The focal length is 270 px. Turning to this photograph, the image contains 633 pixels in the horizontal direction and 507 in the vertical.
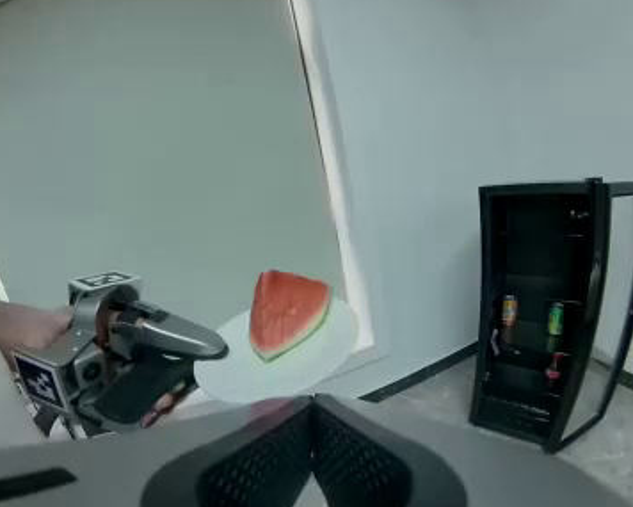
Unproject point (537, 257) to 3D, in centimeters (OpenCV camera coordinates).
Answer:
(89.9, 0.4, 90.7)

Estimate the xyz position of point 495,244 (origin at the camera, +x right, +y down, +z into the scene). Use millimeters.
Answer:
(645, -38, 864)

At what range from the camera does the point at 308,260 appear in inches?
48.77

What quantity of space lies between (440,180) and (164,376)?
1.35m

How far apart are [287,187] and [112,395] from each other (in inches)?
42.07

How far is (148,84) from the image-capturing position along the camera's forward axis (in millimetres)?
916

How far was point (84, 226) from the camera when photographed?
900 mm

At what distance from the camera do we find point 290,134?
3.740 feet

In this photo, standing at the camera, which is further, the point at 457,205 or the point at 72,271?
the point at 457,205

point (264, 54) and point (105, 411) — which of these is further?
point (264, 54)

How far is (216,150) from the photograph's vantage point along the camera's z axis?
1.06 metres

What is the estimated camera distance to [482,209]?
837mm

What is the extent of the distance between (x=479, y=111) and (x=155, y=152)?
63.29 inches

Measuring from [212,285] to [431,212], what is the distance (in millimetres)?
1072

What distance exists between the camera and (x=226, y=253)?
1.12 meters

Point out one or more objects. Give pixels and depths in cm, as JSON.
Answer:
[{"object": "plate", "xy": [319, 346], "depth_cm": 20.9}, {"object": "wedge", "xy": [288, 310], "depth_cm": 22.4}]

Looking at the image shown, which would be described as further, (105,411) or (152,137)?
(152,137)

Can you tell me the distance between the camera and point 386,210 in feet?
3.84
